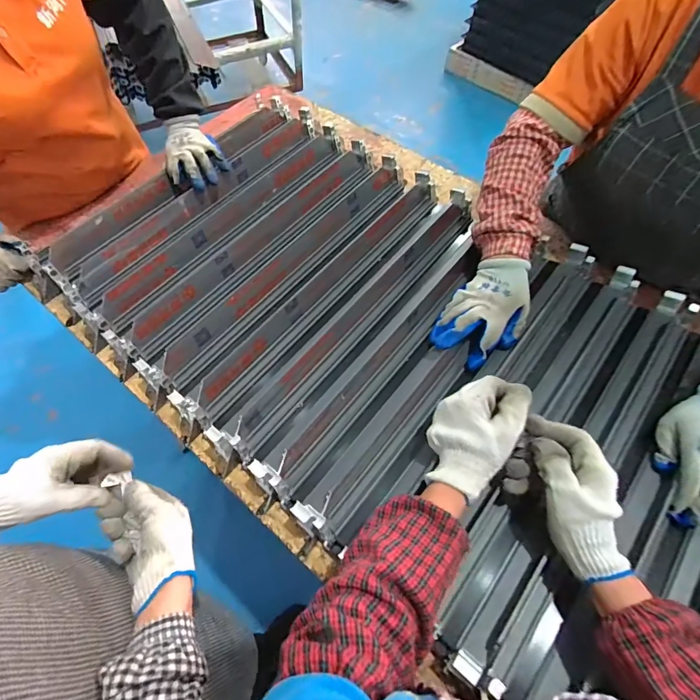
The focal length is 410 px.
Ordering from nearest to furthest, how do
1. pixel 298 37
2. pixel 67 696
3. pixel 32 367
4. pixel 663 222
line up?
1. pixel 67 696
2. pixel 663 222
3. pixel 32 367
4. pixel 298 37

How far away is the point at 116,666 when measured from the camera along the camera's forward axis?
325 mm

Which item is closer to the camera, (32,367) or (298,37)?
(32,367)

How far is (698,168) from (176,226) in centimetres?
74.0

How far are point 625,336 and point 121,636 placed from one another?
709mm

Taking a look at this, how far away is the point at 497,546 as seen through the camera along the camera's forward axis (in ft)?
1.628

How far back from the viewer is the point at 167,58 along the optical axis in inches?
26.55

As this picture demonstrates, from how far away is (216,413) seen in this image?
1.790 feet

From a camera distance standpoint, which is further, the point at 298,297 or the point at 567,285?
the point at 567,285

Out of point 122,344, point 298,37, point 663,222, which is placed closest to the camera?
point 122,344

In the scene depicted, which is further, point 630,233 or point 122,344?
point 630,233

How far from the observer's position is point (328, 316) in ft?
2.073

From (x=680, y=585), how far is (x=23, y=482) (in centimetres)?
74.6

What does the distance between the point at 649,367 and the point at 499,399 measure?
0.914 ft

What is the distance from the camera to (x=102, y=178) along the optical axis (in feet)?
2.417

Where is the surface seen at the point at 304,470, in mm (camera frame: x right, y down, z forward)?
(-61, 150, 518)

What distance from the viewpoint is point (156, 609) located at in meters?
0.382

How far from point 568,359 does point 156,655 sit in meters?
0.587

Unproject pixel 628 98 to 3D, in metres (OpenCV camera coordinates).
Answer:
(0.360, -0.331, 0.578)

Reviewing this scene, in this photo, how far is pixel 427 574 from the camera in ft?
1.228

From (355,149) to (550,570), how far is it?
71.9cm

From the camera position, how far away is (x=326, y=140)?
0.790m

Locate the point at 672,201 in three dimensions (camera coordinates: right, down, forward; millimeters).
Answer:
(430, -202, 603)
